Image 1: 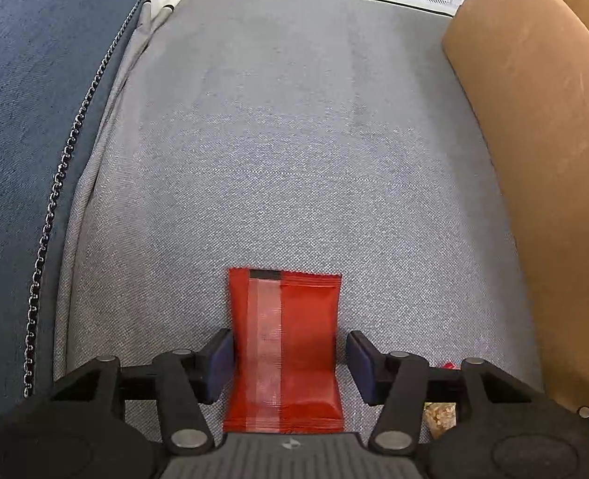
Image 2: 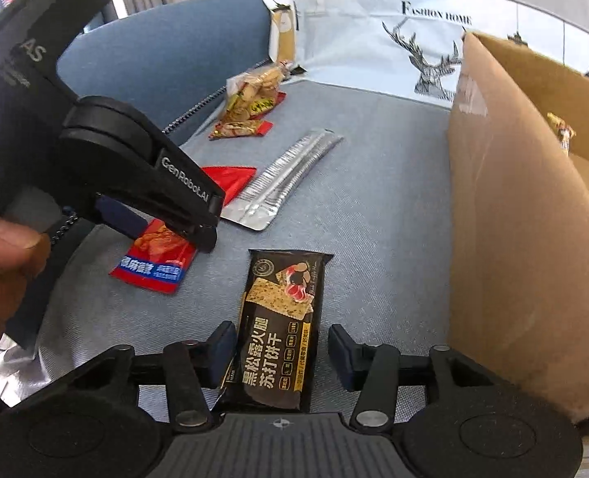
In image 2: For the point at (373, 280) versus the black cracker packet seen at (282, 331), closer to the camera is the black cracker packet seen at (282, 331).
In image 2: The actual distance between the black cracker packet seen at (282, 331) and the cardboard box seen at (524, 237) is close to 4.7 in.
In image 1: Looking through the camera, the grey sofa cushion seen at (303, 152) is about 8.2 in away.
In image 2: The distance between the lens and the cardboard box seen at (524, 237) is 3.7 in.
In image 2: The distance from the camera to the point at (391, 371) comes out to 3.0 in.
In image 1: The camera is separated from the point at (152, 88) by 8.8 in.
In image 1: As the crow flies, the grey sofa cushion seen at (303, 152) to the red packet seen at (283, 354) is 4.8 in.
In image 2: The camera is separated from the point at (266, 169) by 11.1 in.
